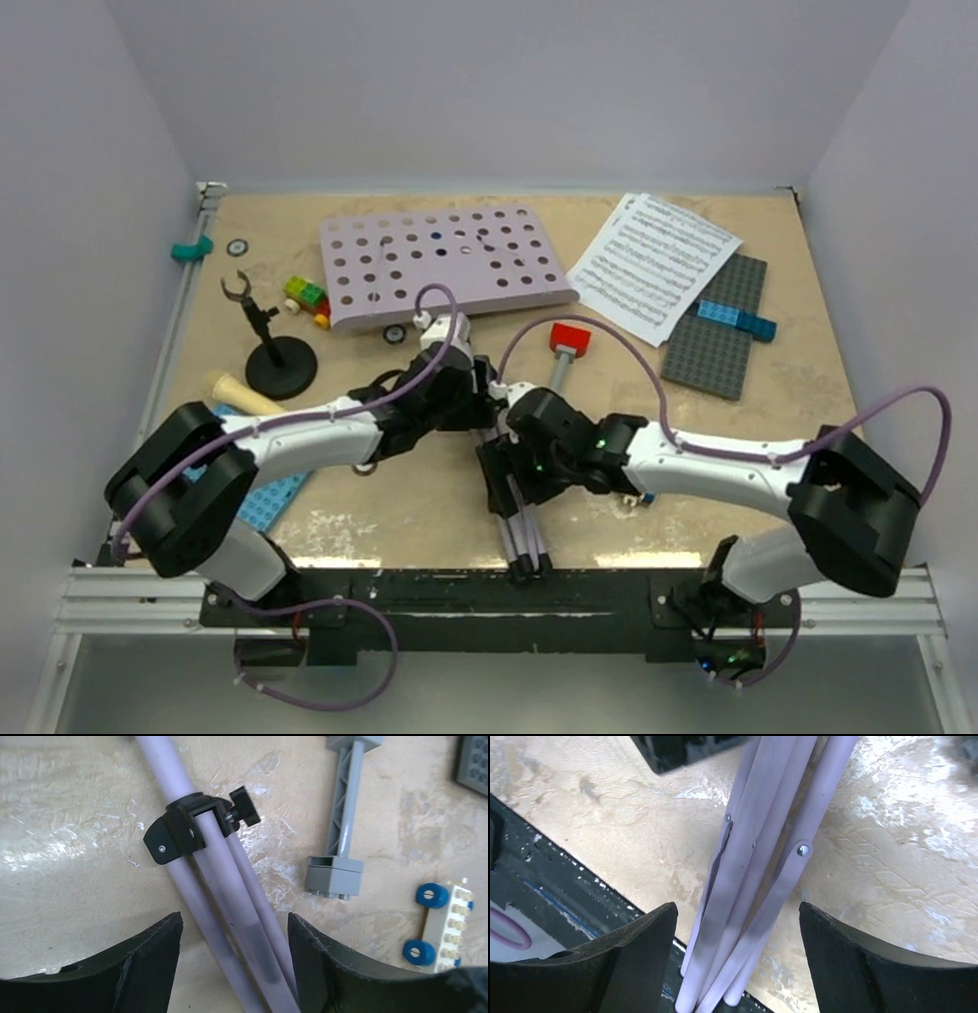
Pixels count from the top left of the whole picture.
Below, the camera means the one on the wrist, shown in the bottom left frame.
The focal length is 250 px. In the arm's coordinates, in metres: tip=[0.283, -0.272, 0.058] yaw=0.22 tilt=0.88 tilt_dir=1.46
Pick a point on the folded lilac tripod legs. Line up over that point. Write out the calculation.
Folded lilac tripod legs: pixel (228, 903)
Where the gripper would land: (234, 917)
Error right in the image ~ -0.004 m
Error up in the image ~ 0.008 m
Image right, in the arm's axes = (cos(yaw), sin(yaw)) = (cos(0.22), sin(0.22)) = (0.976, 0.218)
Image up, in the arm's axes = (-sin(yaw), cos(yaw)) = (-0.218, 0.976)
Move = error right * image right + error up * image up = -0.004 * (0.976, 0.218) + 0.008 * (-0.218, 0.976) = (-0.006, 0.007) m
Goal = tip + move = (0.283, -0.272) + (-0.006, 0.007) = (0.277, -0.265) m
Distance to move = sqrt((-0.006)**2 + 0.007**2) = 0.009 m
Lined up before moving (within 0.02 m)? 0.009 < 0.02, so yes
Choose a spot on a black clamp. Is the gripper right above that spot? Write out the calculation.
Black clamp: pixel (181, 832)
Where the gripper would land: (234, 917)
Error right in the image ~ -0.030 m
Error up in the image ~ 0.049 m
Image right, in the arm's axes = (cos(yaw), sin(yaw)) = (cos(0.22), sin(0.22)) = (0.976, 0.218)
Image up, in the arm's axes = (-sin(yaw), cos(yaw)) = (-0.218, 0.976)
Move = error right * image right + error up * image up = -0.030 * (0.976, 0.218) + 0.049 * (-0.218, 0.976) = (-0.040, 0.041) m
Goal = tip + move = (0.283, -0.272) + (-0.040, 0.041) = (0.243, -0.231) m
Distance to move = sqrt((-0.040)**2 + 0.041**2) = 0.057 m
Lined up (within 0.02 m)? 0.057 >= 0.02, so no
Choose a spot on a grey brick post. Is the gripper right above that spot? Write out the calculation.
Grey brick post: pixel (339, 845)
Where the gripper would land: (234, 917)
Error right in the image ~ 0.097 m
Error up in the image ~ 0.048 m
Image right, in the arm's axes = (cos(yaw), sin(yaw)) = (cos(0.22), sin(0.22)) = (0.976, 0.218)
Image up, in the arm's axes = (-sin(yaw), cos(yaw)) = (-0.218, 0.976)
Move = error right * image right + error up * image up = 0.097 * (0.976, 0.218) + 0.048 * (-0.218, 0.976) = (0.084, 0.068) m
Goal = tip + move = (0.283, -0.272) + (0.084, 0.068) = (0.367, -0.204) m
Distance to move = sqrt(0.084**2 + 0.068**2) = 0.108 m
Lined up (within 0.02 m)? 0.108 >= 0.02, so no
